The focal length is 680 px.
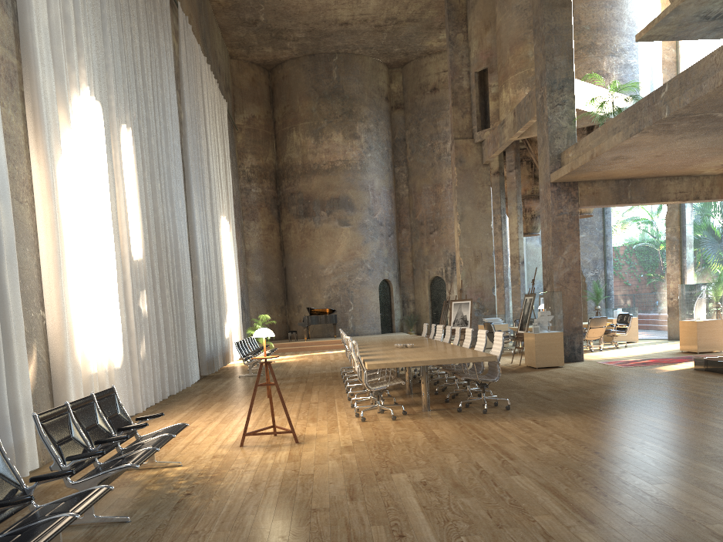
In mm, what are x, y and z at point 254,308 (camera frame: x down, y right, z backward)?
(1559, -4365, -27851)

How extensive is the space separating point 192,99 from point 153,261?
6734 mm

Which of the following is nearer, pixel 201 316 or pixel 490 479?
pixel 490 479

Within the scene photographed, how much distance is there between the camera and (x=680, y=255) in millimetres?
19086

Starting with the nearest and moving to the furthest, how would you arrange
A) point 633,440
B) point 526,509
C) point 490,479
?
point 526,509 → point 490,479 → point 633,440

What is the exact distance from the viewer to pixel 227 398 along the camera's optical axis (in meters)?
11.7

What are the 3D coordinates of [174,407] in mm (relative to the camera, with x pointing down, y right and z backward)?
(2241, -3085, -11023)

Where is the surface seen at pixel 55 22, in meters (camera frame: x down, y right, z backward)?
(-2.81, -3.50, -8.32)

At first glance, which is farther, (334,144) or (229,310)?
(334,144)

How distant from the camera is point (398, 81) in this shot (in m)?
30.4

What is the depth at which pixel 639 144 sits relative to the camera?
11505 mm

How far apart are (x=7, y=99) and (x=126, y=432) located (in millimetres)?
3610

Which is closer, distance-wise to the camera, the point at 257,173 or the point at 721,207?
the point at 257,173

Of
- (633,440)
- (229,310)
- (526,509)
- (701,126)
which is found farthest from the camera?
(229,310)

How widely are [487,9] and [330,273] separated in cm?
1131

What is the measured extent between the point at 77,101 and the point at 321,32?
1888 centimetres

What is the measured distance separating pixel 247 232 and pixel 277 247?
5.32 feet

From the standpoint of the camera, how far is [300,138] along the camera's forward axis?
28442 millimetres

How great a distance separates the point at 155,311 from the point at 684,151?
966 cm

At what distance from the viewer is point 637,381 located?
422 inches

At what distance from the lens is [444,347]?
1042 centimetres

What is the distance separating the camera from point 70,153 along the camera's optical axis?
822 centimetres

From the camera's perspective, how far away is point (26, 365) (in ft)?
21.1
